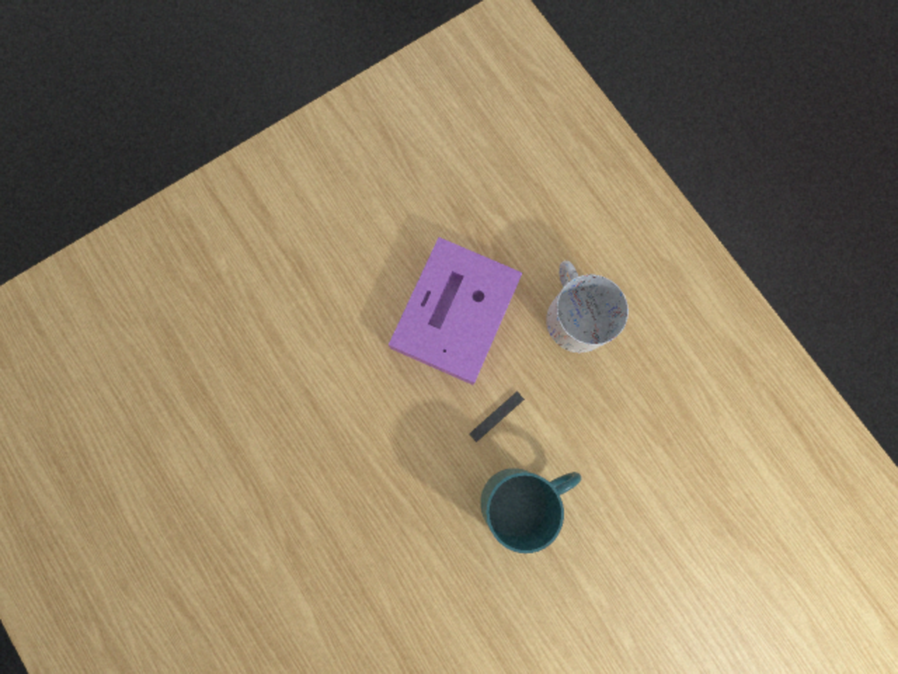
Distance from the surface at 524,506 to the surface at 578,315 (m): 0.245
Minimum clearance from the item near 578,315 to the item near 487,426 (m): 0.079
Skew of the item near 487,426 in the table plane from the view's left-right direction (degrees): 41
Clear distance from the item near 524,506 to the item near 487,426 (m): 0.044
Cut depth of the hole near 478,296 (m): 0.020
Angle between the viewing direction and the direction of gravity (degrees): 10
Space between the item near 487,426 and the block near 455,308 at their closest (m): 0.041
